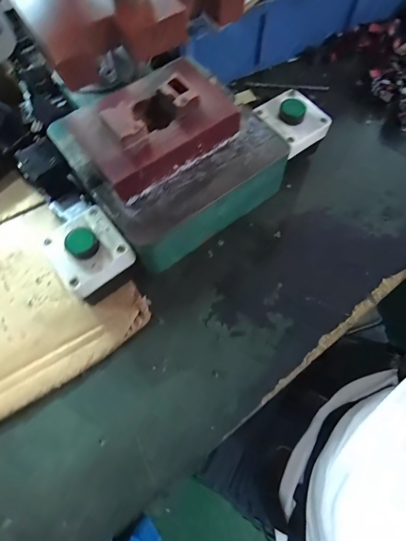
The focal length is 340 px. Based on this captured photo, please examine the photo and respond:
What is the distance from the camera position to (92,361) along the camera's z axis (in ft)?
1.057

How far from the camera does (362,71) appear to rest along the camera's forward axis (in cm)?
45.3

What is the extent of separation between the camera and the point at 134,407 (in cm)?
31.0

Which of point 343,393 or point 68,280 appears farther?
point 343,393

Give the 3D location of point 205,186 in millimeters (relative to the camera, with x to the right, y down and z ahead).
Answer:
(2, -82, 327)

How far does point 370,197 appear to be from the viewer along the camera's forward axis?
0.385m

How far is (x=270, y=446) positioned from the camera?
0.436 meters

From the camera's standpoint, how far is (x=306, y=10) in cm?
43.9

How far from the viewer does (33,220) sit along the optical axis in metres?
0.384

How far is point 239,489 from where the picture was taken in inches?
17.41

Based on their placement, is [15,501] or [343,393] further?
[343,393]

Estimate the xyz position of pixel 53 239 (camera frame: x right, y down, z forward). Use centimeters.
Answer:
(-14.3, -2.9, 32.0)

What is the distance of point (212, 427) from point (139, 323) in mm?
119

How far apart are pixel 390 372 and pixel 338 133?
309 millimetres

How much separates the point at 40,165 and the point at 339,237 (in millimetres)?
333

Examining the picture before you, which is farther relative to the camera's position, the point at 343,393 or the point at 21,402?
the point at 343,393

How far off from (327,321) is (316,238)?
95 mm

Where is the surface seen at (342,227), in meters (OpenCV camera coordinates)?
(0.158, -0.048, 0.380)

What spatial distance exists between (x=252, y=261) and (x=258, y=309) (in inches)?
2.19

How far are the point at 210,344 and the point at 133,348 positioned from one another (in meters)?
0.076

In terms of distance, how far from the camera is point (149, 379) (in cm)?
32.0
